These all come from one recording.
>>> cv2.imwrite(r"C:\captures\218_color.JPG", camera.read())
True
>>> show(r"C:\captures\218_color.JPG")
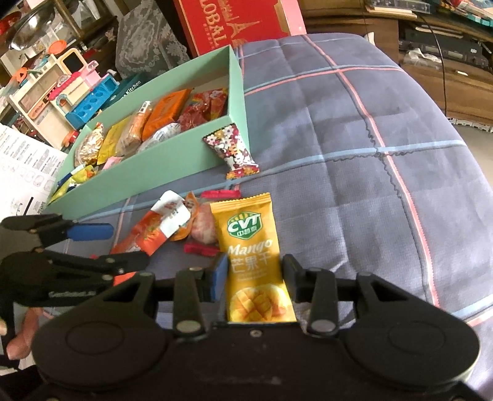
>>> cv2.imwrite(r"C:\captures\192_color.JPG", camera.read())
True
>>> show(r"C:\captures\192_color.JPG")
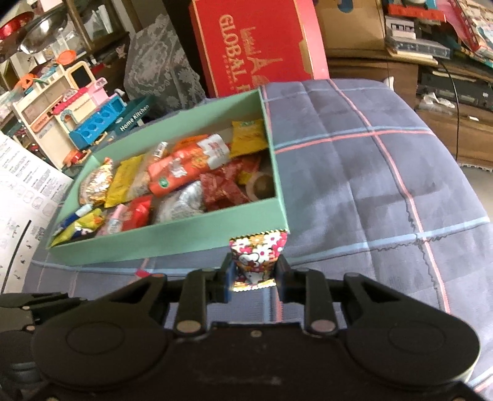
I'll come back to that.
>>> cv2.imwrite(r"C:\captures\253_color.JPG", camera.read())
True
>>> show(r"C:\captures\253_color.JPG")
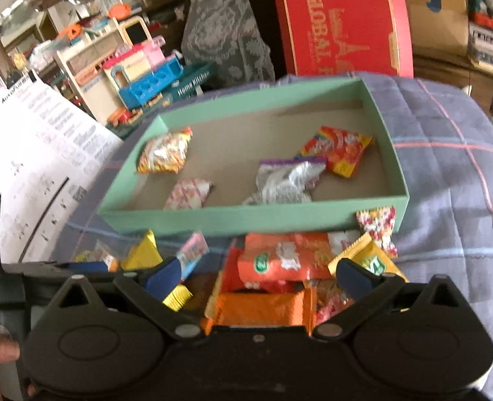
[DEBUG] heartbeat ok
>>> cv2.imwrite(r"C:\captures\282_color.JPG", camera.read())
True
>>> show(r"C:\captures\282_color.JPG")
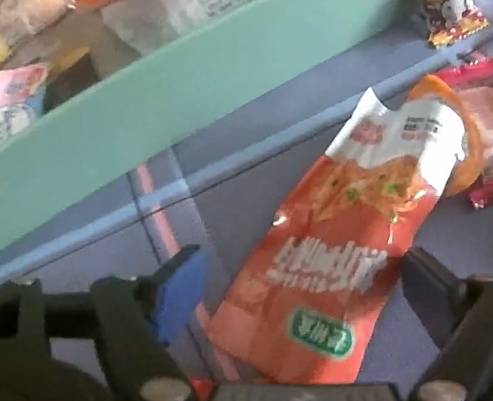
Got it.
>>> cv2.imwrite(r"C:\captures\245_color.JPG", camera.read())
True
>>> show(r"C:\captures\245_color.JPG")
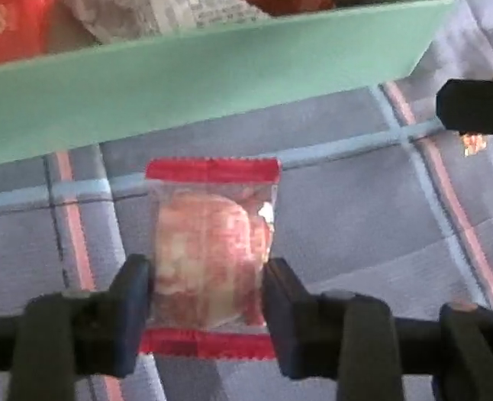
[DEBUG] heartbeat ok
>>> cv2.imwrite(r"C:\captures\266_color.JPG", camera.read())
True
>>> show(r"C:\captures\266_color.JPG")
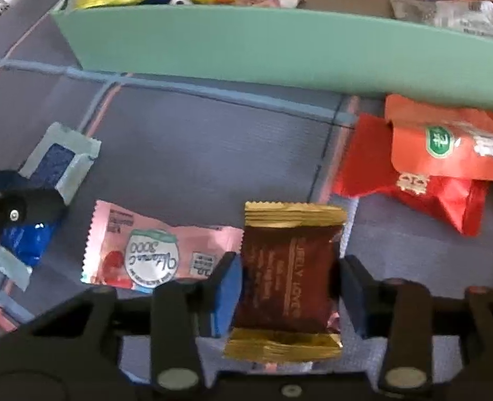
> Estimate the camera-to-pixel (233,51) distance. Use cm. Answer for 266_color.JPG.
20.8
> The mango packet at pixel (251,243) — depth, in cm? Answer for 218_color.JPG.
14.2
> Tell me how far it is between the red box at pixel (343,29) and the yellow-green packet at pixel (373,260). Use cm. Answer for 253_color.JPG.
56.3
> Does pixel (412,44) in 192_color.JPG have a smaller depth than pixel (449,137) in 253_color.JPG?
Nope.
